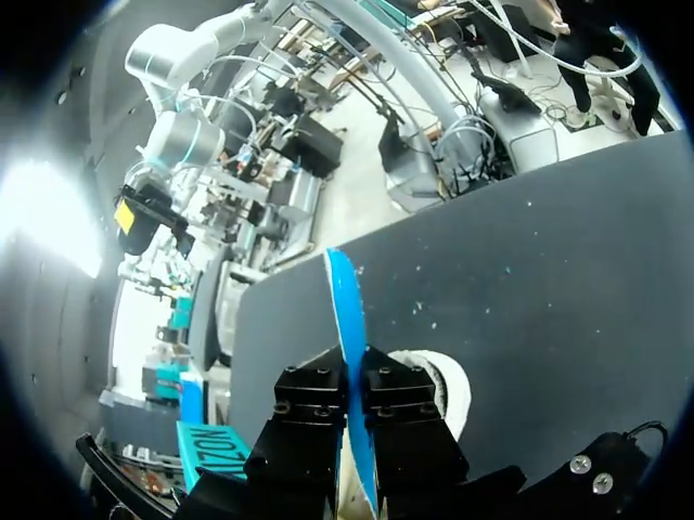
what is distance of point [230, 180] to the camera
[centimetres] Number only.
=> 177.4
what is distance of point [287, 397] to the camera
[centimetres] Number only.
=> 7.3
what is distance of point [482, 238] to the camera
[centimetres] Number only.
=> 18.0
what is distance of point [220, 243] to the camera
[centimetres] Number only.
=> 344.6
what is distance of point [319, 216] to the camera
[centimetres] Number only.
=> 199.1
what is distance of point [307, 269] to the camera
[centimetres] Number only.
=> 37.9
